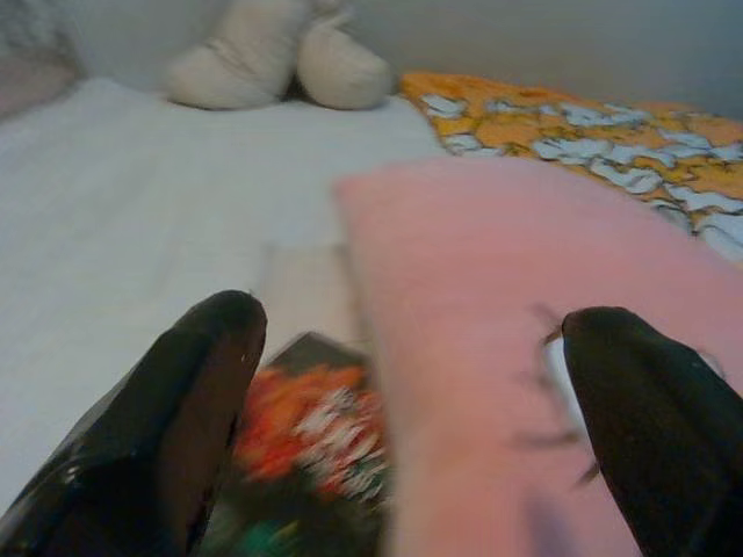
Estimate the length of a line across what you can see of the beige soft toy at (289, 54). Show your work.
Actual size ≈ 37.4 cm
Opposite edges: (184, 54), (373, 54)
Apparent size = 373 - 184 = 189 px
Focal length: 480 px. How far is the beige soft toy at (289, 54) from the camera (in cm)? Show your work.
Depth = focal length * actual size / apparent size = 480 * 37.4 / 189 = 95.0 cm
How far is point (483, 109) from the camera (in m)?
0.961
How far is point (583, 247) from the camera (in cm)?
26.6
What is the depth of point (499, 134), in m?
0.849
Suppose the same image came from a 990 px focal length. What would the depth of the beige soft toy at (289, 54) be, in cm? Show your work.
Depth = focal length * actual size / apparent size = 990 * 37.4 / 189 = 195.9 cm
